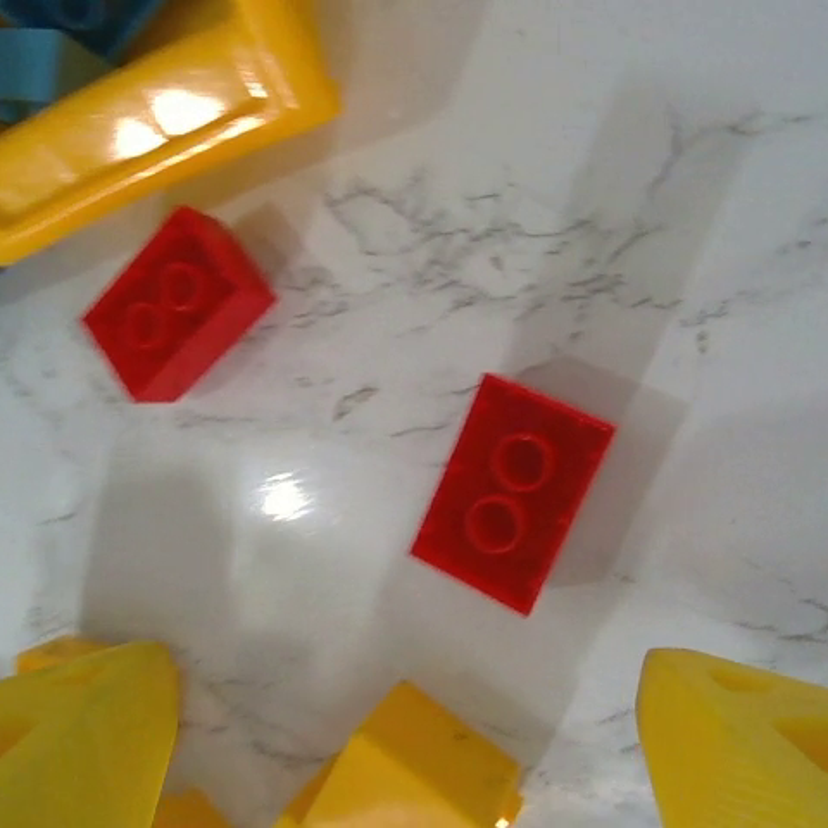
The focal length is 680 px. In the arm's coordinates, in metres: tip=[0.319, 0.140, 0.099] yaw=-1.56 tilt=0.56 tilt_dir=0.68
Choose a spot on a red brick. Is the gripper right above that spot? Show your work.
Red brick: pixel (516, 489)
Where the gripper would land: (516, 576)
Offset right in the picture ~ 0.000 m
Offset up in the picture ~ 0.020 m
Picture right, in the arm's axes = (cos(yaw), sin(yaw)) = (cos(-1.56), sin(-1.56)) = (0.011, -1.000)
Picture up, in the arm's axes = (-sin(yaw), cos(yaw)) = (1.000, 0.011)
Move = offset right * picture right + offset up * picture up = 0.000 * (0.011, -1.000) + 0.020 * (1.000, 0.011) = (0.020, 0.000) m
Goal = tip + move = (0.319, 0.140) + (0.020, 0.000) = (0.339, 0.140) m
Length of the move = sqrt(0.020**2 + 0.000**2) = 0.02000 m
Lined up (within 0.02 m)? 0.02000 >= 0.02, so no
